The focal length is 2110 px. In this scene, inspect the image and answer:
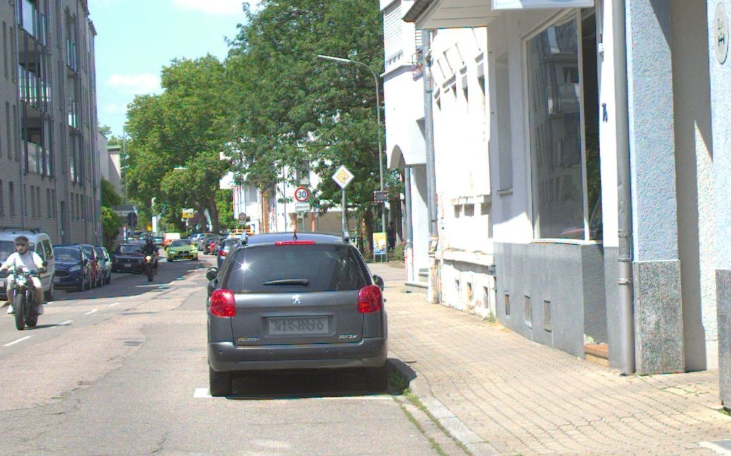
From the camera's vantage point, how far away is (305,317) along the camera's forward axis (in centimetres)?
1910

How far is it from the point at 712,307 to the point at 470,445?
12.8 feet

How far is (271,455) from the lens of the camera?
14827mm

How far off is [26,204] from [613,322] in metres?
56.7

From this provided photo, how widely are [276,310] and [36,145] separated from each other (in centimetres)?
6157

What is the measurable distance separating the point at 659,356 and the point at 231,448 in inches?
173

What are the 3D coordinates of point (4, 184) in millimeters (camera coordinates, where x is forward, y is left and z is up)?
(69003, 11823, 1414)

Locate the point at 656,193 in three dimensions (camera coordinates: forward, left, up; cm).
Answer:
(1805, -248, 29)

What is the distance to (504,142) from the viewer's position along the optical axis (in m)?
30.1

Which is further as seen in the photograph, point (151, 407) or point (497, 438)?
point (151, 407)

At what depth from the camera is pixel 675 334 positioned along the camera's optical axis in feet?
59.3

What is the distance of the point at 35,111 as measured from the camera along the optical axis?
79.6 meters

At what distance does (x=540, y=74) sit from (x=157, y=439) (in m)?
9.85

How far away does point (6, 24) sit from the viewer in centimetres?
7216

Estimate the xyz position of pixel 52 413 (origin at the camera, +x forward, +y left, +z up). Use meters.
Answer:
(18.50, 2.75, -1.62)

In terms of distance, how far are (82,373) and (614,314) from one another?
6.53 metres

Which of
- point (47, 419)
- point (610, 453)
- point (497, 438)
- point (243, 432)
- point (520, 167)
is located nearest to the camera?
point (610, 453)

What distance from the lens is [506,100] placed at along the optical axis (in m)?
29.0

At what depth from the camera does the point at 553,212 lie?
24486 millimetres

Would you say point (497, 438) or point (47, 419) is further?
point (47, 419)

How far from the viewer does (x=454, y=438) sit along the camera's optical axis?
1593 centimetres

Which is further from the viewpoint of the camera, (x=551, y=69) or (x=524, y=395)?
(x=551, y=69)

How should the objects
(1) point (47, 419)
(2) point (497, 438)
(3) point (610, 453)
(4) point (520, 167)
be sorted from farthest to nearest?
(4) point (520, 167) > (1) point (47, 419) > (2) point (497, 438) > (3) point (610, 453)
